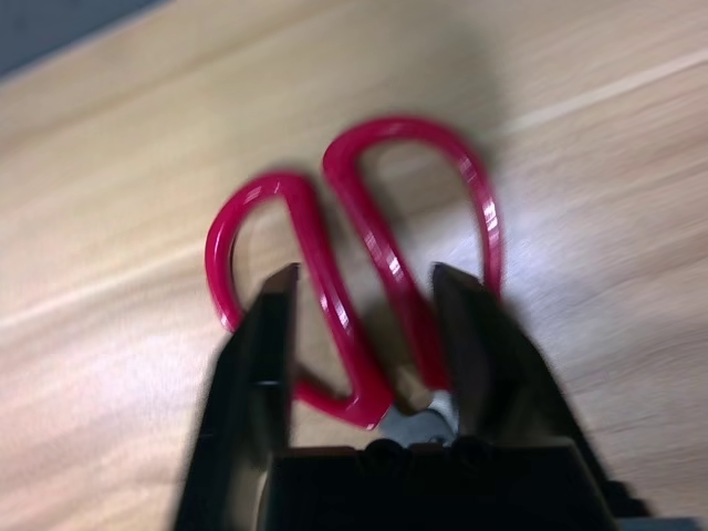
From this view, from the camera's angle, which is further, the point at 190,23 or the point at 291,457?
the point at 190,23

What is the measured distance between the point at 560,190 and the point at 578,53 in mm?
47

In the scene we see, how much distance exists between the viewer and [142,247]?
0.171 m

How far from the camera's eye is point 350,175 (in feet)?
0.476

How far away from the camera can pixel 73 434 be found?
0.172 meters

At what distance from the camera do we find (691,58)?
133 millimetres

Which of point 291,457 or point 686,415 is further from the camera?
point 686,415

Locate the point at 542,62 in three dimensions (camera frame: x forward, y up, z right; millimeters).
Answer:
(144, 69, 64)

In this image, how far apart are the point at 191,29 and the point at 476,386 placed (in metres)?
0.169

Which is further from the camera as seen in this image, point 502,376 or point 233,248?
point 233,248

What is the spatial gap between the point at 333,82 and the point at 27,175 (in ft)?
0.448

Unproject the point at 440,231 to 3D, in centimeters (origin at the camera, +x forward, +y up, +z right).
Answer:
(15.0, 1.3, 3.0)

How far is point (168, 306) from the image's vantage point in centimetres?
16.7

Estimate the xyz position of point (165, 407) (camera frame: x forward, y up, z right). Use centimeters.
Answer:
(16.3, -5.3, -7.1)

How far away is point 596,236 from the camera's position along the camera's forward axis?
135 mm

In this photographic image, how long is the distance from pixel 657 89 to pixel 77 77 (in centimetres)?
21.4

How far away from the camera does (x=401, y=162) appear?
0.151 meters

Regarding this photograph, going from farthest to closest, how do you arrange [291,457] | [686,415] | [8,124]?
[8,124] → [686,415] → [291,457]

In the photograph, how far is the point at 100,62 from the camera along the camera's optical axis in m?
0.175

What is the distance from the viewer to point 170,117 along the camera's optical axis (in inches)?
6.75

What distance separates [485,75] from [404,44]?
3.1 cm

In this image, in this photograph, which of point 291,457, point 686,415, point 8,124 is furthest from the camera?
point 8,124

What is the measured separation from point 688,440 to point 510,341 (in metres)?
0.081
